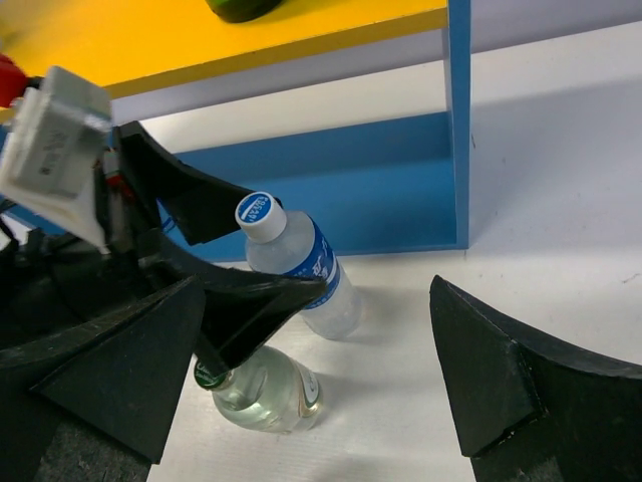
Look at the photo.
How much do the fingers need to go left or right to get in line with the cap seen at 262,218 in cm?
left 4.0

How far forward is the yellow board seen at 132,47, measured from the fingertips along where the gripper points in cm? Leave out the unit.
21.0

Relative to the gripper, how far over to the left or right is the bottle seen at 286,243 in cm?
left 2.6

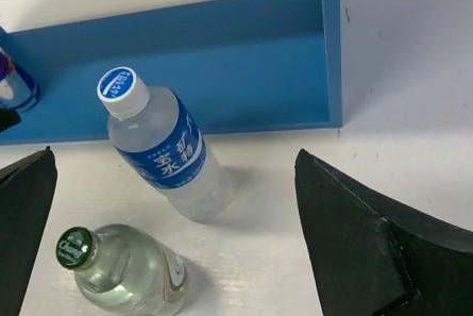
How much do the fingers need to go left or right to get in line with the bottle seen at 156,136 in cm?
left 1.8

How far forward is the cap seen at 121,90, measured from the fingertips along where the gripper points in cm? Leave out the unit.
10.4

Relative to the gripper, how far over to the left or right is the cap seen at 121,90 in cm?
left 3.9

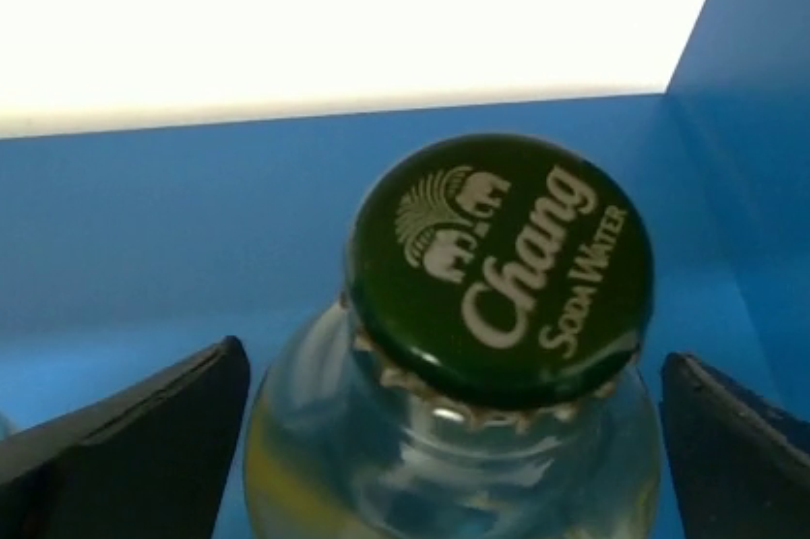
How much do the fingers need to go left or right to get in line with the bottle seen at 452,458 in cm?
right 0.3

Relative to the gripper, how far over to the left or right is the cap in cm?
right 0.8

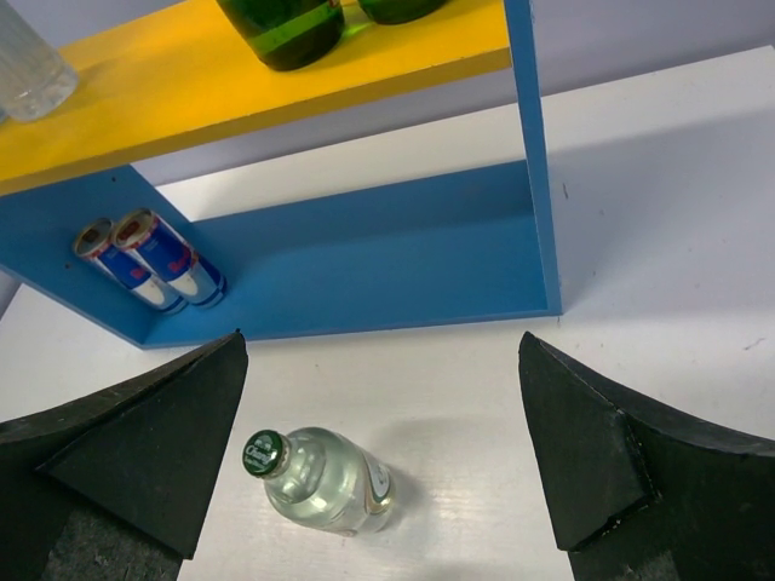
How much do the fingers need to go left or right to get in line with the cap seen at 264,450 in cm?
left 7.4

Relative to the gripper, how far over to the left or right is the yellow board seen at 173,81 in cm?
left 15.7

